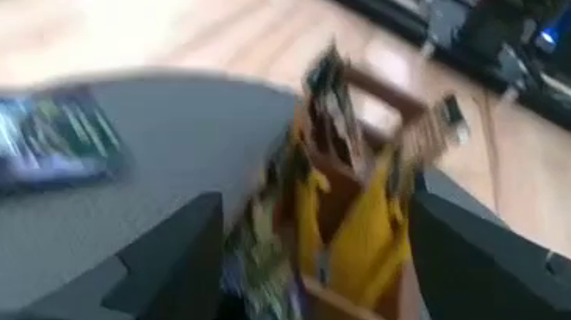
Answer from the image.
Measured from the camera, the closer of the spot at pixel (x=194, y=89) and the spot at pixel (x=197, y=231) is the spot at pixel (x=197, y=231).
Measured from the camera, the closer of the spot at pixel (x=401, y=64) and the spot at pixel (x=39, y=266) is the spot at pixel (x=39, y=266).
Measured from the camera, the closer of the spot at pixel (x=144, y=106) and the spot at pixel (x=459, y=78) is the spot at pixel (x=144, y=106).
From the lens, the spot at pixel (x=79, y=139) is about 25 centimeters away.
